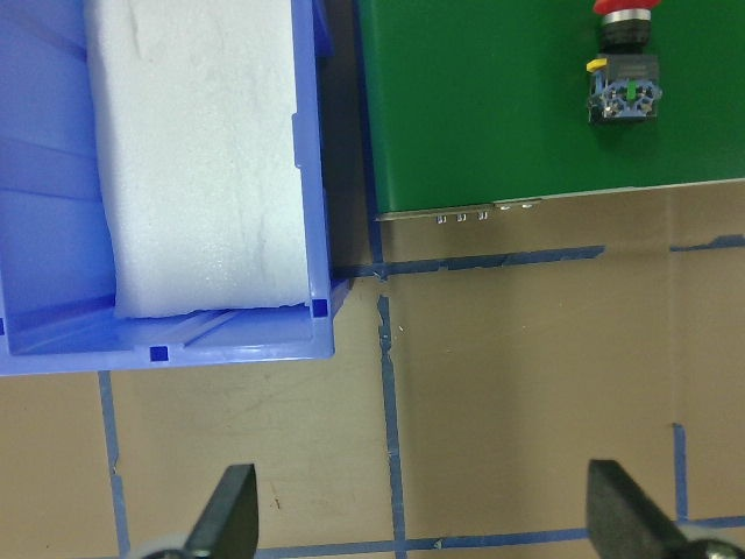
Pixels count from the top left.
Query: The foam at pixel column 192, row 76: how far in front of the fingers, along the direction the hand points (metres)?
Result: Close to 0.263 m.
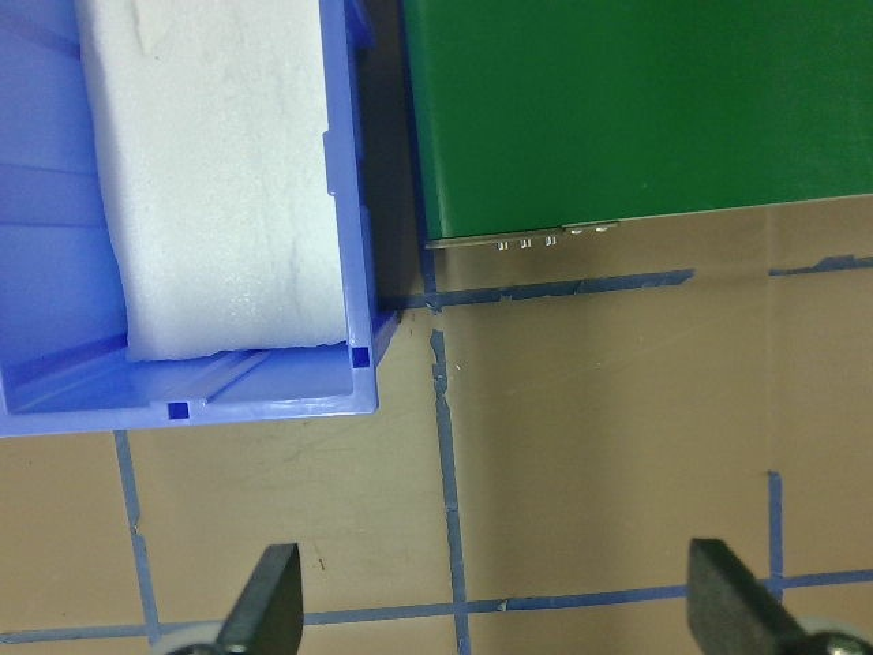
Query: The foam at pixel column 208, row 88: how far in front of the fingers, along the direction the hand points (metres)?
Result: Close to 0.259 m.
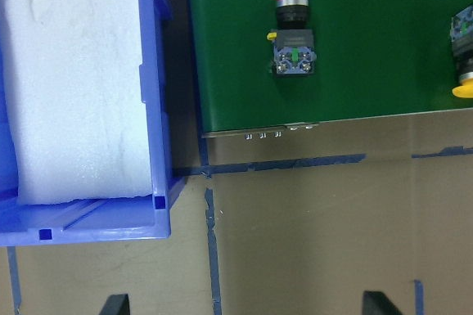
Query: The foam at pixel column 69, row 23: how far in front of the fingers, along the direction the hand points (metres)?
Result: Close to 0.258 m.
